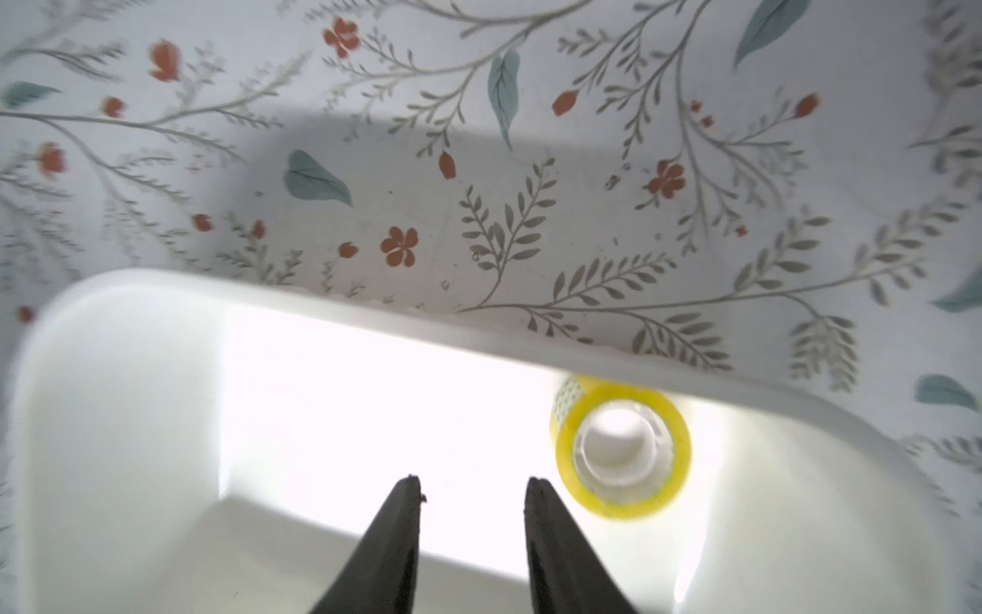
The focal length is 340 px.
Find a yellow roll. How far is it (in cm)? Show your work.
Pixel: (584, 393)
Edge pixels: (552, 437), (688, 466)
Size in pixels = sqrt((688 - 552)^2 + (466 - 437)^2) = 139 px
True size ≈ 4.8 cm
Distance = focal length * true size / size in pixels = 340 * 4.8 / 139 = 11.7 cm
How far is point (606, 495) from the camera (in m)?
0.126
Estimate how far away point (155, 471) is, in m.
0.136
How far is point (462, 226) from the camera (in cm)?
13.8
